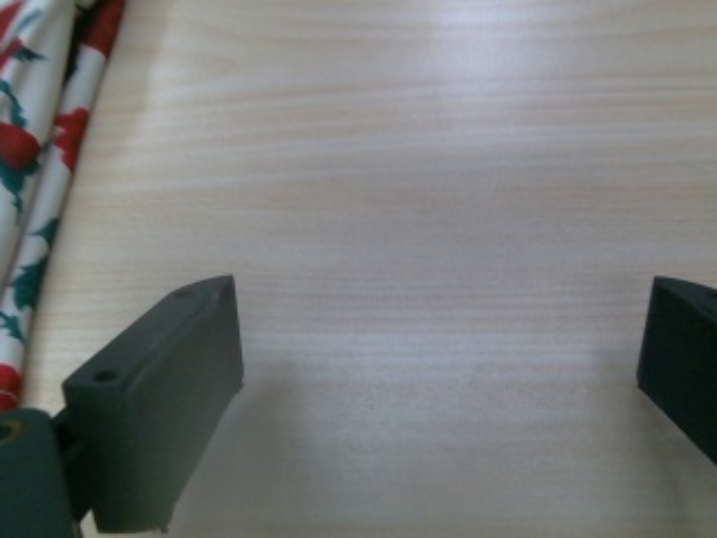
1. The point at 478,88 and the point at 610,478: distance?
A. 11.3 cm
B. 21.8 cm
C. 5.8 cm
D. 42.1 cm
A
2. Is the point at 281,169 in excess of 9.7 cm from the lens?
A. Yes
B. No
A
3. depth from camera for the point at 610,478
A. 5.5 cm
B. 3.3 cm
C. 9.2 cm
C
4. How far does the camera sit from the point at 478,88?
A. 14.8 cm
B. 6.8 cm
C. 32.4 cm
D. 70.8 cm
A
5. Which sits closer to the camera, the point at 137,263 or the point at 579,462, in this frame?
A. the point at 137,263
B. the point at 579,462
B
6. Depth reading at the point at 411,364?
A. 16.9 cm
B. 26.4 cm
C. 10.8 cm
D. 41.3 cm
C
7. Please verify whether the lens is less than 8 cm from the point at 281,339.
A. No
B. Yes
A
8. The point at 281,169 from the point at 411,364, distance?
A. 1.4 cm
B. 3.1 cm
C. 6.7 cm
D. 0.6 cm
C
